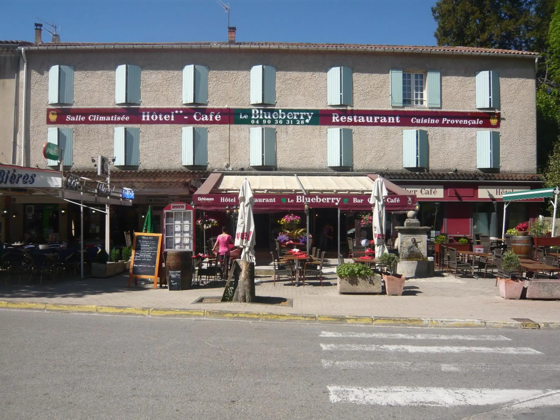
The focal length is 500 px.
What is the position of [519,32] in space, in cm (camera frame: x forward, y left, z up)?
(3127, -1502, 1114)

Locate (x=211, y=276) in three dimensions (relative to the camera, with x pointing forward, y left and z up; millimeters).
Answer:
(13656, 1893, -1816)

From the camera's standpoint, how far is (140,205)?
74.1 ft

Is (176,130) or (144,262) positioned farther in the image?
(176,130)

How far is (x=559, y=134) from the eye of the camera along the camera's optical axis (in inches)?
990

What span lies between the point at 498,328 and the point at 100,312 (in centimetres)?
754

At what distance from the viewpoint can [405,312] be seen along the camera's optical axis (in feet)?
32.2

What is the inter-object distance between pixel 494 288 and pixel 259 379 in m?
9.34

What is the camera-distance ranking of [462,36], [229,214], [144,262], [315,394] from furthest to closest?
1. [462,36]
2. [229,214]
3. [144,262]
4. [315,394]

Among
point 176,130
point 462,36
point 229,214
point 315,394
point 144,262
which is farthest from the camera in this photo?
point 462,36

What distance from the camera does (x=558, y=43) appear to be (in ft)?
86.7

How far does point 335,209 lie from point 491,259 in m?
8.28

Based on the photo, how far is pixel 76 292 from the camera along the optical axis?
11.9 meters

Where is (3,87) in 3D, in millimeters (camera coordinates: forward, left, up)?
(21734, 12065, 5345)

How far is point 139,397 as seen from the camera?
4.96 meters

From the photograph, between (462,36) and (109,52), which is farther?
(462,36)

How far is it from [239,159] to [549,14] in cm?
2352

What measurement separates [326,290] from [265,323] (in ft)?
12.6

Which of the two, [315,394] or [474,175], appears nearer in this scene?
[315,394]

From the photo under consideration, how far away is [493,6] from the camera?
104 feet

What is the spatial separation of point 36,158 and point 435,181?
17413 millimetres

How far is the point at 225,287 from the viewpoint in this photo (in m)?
10.5

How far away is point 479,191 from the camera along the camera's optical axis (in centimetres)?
2197
